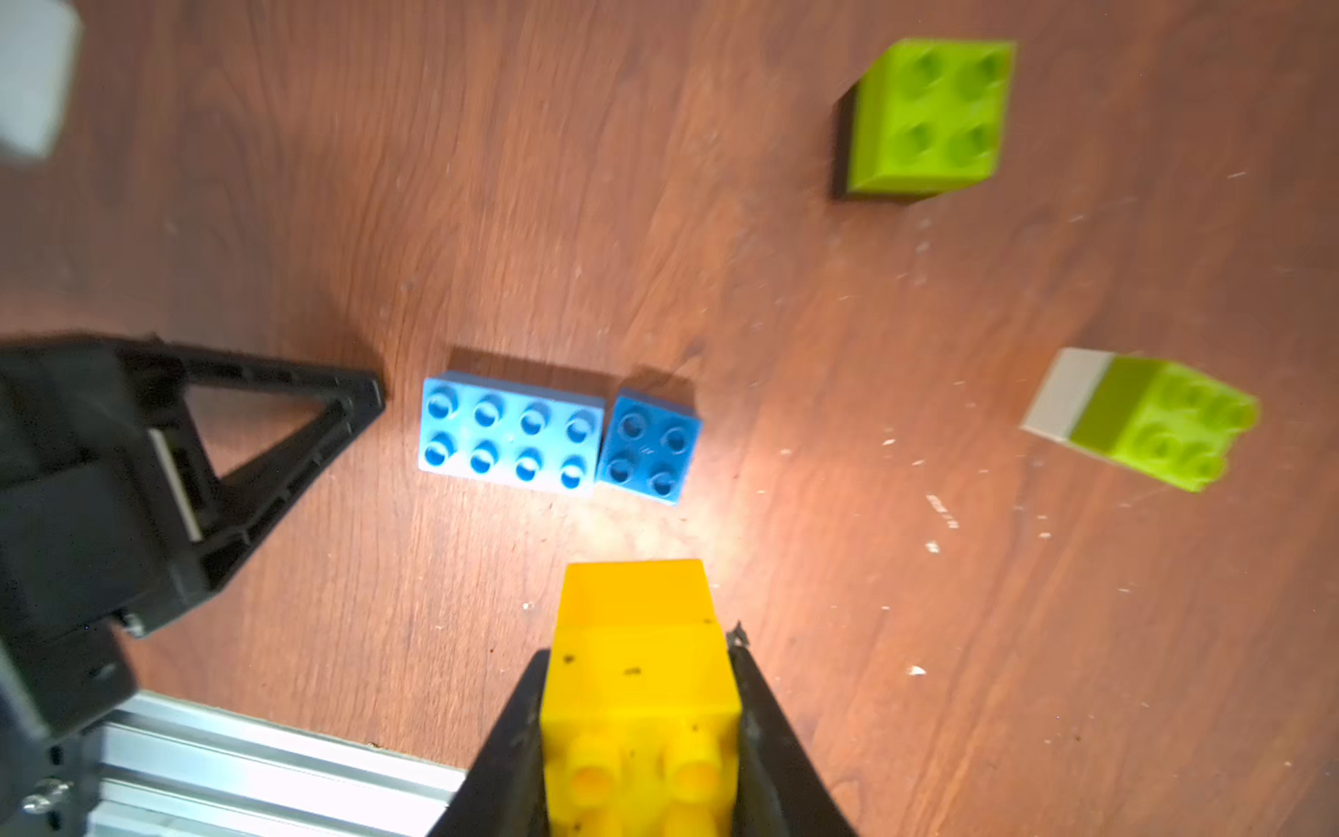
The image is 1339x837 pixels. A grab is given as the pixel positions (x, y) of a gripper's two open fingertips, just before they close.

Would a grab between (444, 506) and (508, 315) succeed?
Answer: Yes

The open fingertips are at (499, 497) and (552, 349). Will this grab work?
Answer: Yes

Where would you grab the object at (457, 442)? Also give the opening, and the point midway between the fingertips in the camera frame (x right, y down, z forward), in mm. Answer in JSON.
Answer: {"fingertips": [[563, 503], [573, 357]], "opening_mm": 53, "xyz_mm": [-34, 6, 179]}

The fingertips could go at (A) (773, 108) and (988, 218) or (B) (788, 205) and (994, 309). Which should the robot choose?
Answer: A

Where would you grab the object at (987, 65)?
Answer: [[858, 21], [930, 254]]

